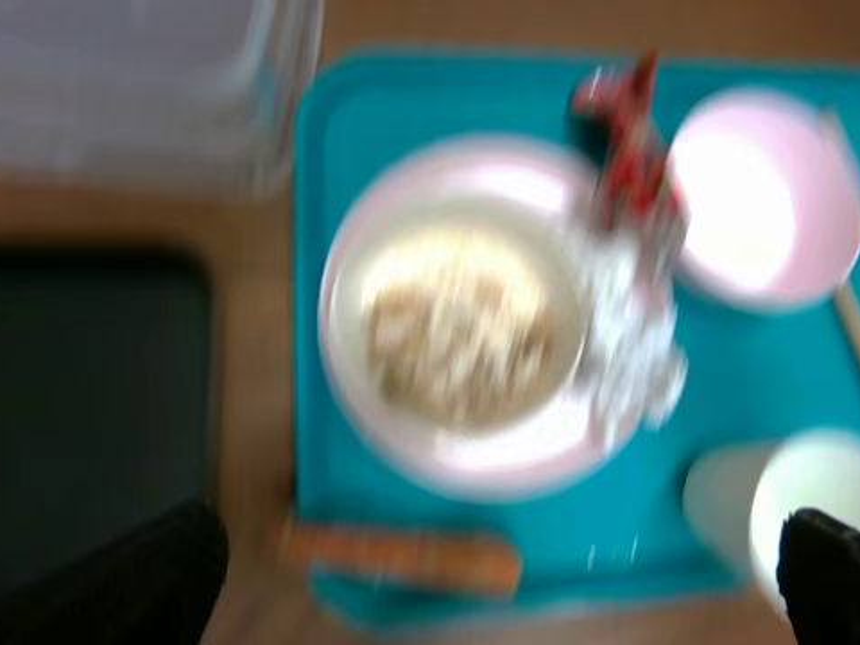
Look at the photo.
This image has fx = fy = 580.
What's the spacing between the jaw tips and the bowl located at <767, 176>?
Roughly 32.5 centimeters
